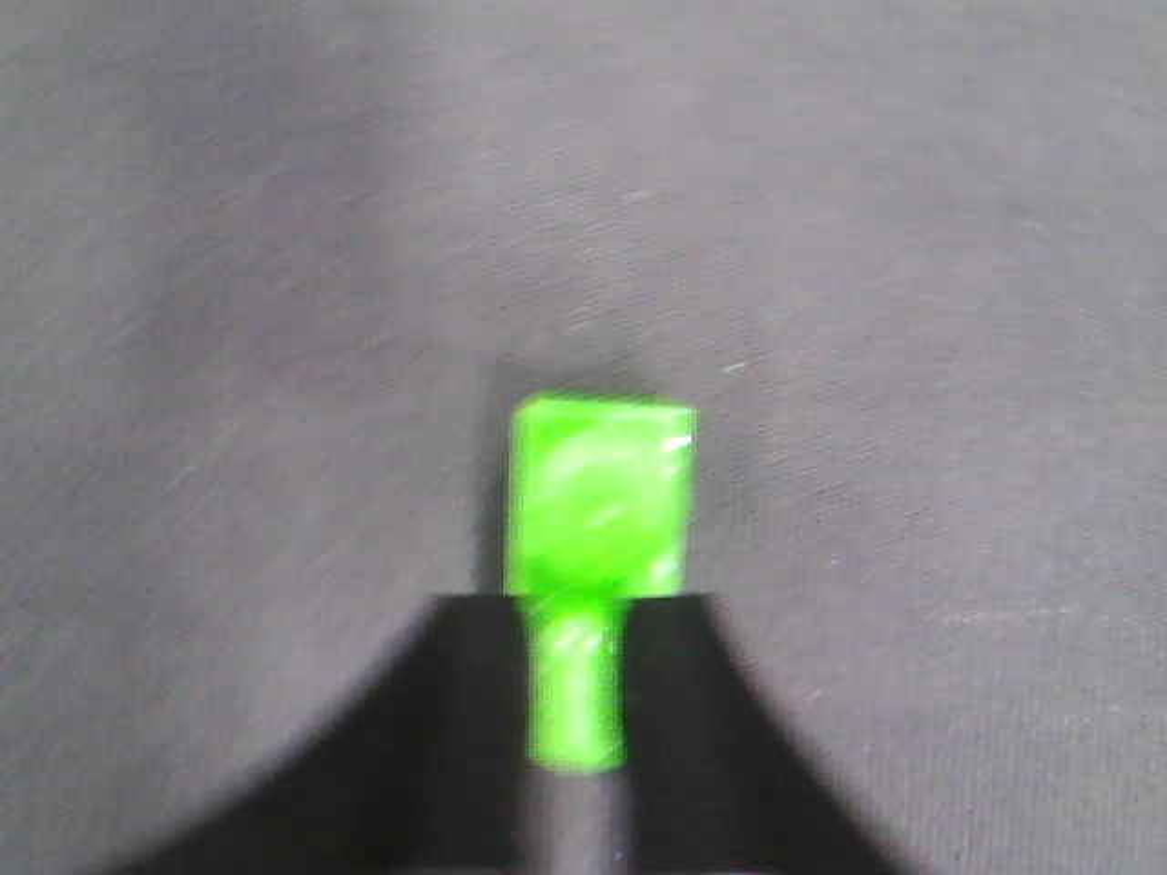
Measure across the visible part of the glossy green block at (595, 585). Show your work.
Physical size ≈ 7.3 cm
Opposite edges: (587, 769), (604, 399)
Size in the image = √((604 - 587)² + (769 - 399)²) = 370 px
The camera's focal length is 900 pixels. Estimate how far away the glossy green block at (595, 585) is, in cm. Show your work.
Depth = focal length · physical size / size in the image = 900 · 7.3 / 370 = 17.8 cm
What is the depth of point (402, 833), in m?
0.074
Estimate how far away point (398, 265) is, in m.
0.202
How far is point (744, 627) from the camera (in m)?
0.209
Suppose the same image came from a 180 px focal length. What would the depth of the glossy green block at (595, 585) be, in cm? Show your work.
Depth = focal length · physical size / size in the image = 180 · 7.3 / 370 = 3.6 cm
